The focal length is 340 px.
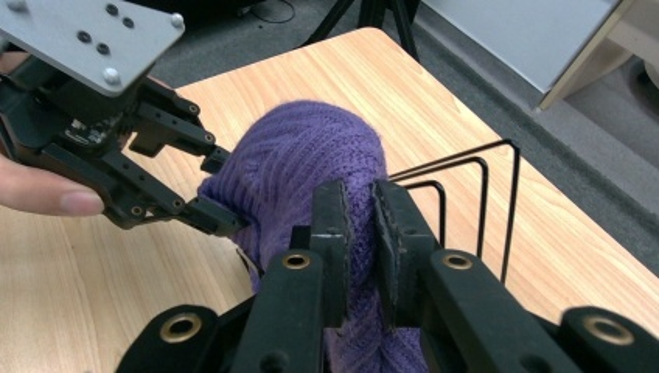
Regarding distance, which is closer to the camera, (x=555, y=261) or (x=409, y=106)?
(x=555, y=261)

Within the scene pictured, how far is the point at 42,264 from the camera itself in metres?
0.308

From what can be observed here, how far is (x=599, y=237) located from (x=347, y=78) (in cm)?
35.2

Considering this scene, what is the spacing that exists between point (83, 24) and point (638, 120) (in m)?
1.771

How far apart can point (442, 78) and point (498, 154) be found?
109.1cm

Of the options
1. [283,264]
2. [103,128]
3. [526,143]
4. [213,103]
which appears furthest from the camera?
[526,143]

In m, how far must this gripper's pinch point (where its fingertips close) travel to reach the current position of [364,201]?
0.010

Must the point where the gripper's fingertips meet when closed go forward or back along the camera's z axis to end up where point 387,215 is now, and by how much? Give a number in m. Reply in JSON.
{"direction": "back", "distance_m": 0.026}

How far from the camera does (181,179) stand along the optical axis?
0.369 meters

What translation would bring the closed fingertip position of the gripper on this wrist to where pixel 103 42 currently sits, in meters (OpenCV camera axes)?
(-0.105, -0.068, 0.031)

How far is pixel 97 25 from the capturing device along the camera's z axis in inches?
5.65

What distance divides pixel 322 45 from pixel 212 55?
1.097m

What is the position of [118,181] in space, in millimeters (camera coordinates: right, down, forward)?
(-111, -3, 178)

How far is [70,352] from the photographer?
0.273 metres

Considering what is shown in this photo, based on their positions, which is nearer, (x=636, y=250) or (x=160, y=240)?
(x=160, y=240)

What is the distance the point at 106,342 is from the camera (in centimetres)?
27.8

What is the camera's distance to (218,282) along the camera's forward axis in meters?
0.311

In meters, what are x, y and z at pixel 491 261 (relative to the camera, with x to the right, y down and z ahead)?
(0.163, 0.076, 0.336)

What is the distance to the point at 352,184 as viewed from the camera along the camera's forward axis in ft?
0.356

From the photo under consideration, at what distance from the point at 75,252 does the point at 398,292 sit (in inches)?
13.90

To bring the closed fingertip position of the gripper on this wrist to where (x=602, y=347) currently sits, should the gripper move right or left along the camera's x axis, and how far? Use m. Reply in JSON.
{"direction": "right", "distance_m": 0.031}

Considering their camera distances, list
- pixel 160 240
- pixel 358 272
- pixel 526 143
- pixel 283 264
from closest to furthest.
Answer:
pixel 283 264, pixel 358 272, pixel 160 240, pixel 526 143

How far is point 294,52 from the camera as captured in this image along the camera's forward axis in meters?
0.492

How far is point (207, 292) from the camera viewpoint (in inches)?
12.01

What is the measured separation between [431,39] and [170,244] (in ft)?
5.032

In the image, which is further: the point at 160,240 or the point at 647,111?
the point at 647,111

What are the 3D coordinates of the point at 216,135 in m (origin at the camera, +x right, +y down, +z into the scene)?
(-0.134, -0.060, 0.404)
